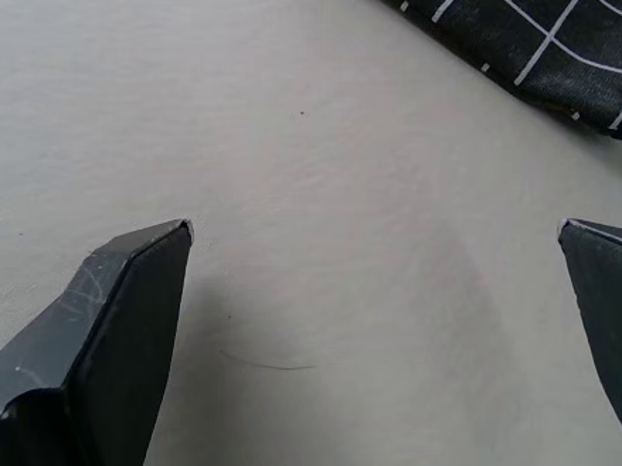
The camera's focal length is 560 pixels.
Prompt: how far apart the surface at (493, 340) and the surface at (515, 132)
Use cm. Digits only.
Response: 7.4

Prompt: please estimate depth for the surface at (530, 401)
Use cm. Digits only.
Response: 12.2

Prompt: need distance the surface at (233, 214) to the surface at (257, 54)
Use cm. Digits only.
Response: 5.2

